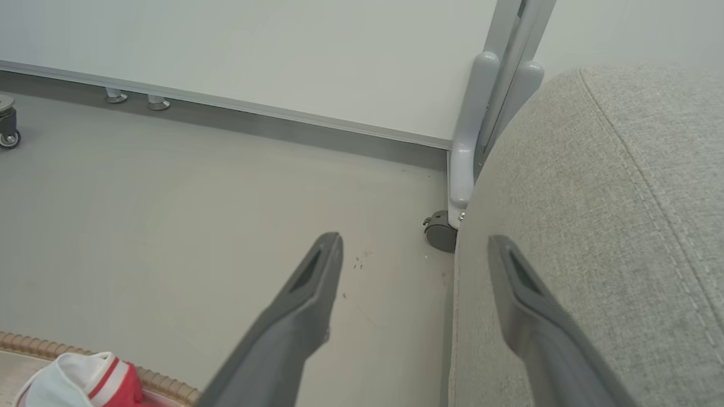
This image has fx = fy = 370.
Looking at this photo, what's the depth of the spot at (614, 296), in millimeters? 136
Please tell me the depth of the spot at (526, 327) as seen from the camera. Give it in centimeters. 7.6
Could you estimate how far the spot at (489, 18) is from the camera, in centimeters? 50.1
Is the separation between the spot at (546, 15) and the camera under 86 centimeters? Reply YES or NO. YES
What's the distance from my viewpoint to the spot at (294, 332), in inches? 3.1
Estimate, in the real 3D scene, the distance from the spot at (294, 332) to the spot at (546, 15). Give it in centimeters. 56.3
